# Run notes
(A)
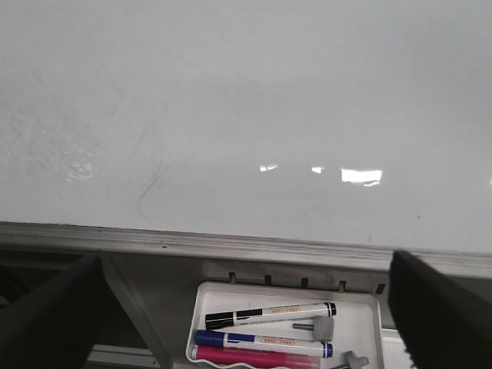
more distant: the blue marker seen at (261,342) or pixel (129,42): The blue marker seen at (261,342)
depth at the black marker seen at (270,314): 40.7 centimetres
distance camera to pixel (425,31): 26.3 centimetres
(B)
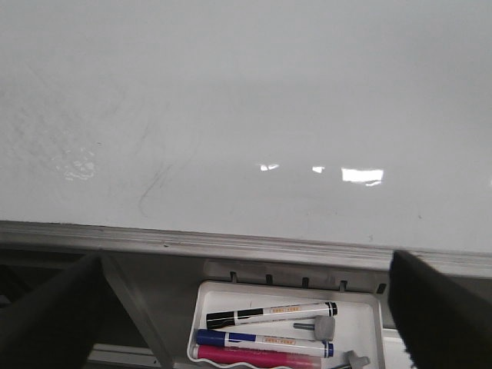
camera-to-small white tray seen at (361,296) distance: 40.6 centimetres
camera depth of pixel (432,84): 26.6 centimetres
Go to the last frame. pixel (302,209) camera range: 28.7 centimetres
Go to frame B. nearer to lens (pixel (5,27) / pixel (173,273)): Pixel (5,27)
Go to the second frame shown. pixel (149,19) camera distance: 28.7 centimetres
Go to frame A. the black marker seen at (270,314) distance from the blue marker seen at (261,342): 3.0 centimetres
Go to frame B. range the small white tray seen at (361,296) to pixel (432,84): 23.8 centimetres
